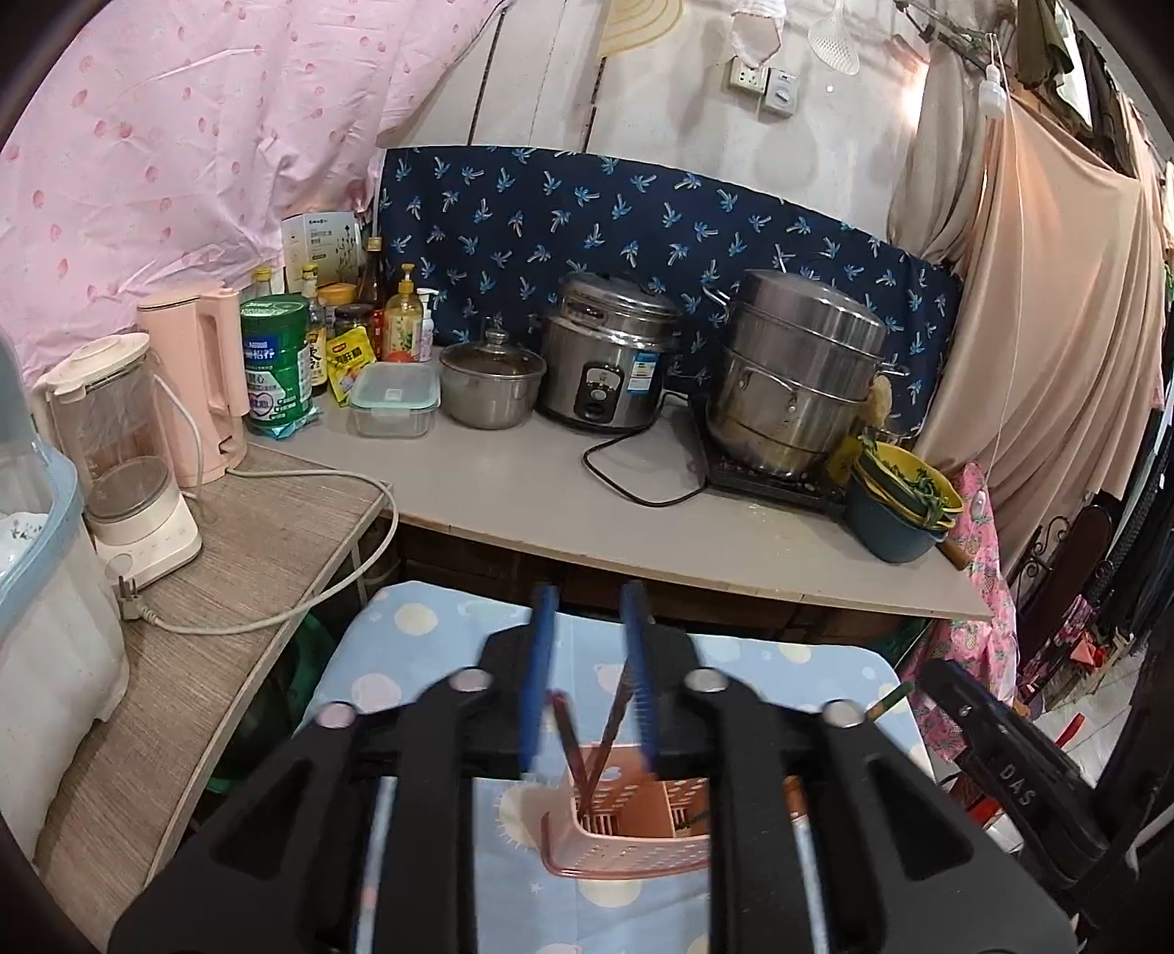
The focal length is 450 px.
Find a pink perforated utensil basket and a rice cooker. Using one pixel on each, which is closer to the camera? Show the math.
Pink perforated utensil basket: at (650, 809), depth ≈ 24.5 cm
Rice cooker: at (609, 332), depth ≈ 72.3 cm
Comparison: 24.5 < 72.3
Closer: pink perforated utensil basket
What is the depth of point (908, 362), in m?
0.851
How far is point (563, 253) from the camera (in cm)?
91.5
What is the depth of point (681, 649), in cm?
9.2
